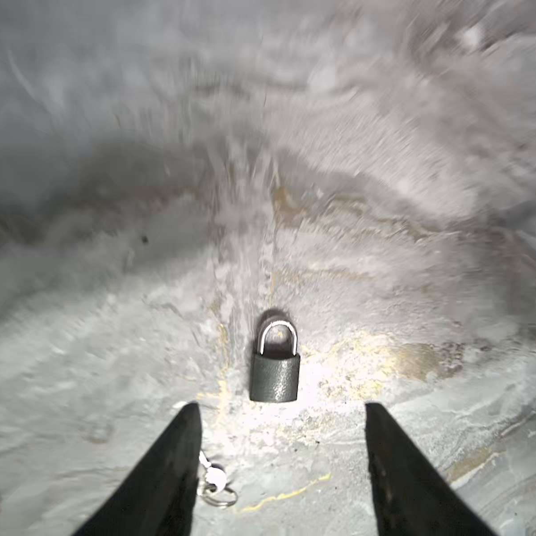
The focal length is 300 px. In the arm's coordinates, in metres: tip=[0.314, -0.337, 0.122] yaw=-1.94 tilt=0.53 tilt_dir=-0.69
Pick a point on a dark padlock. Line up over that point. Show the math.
Dark padlock: at (275, 365)
Where the gripper would land: (251, 337)
Gap right in the image ~ 0.015 m
Gap up in the image ~ -0.014 m
Image right, in the arm's axes = (cos(yaw), sin(yaw)) = (cos(-1.94), sin(-1.94)) = (-0.361, -0.933)
Image up, in the arm's axes = (-sin(yaw), cos(yaw)) = (0.933, -0.361)
Move = gap right * image right + gap up * image up = 0.015 * (-0.361, -0.933) + (-0.014) * (0.933, -0.361) = (-0.018, -0.009) m
New position = tip + move = (0.314, -0.337) + (-0.018, -0.009) = (0.296, -0.346) m
Length of the move = sqrt((-0.018)**2 + (-0.009)**2) = 0.02012 m
Lined up already (within 0.02 m)? 0.02012 >= 0.02, so no
